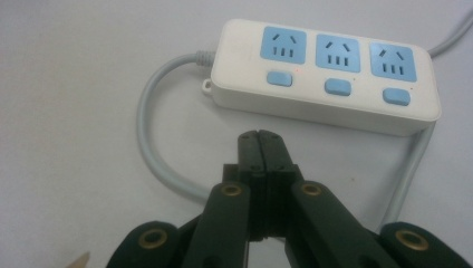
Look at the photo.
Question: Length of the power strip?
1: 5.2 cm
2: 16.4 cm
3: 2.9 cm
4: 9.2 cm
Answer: 2

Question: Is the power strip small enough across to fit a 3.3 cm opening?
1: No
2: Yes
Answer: 1

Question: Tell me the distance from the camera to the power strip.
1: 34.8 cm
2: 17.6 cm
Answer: 2

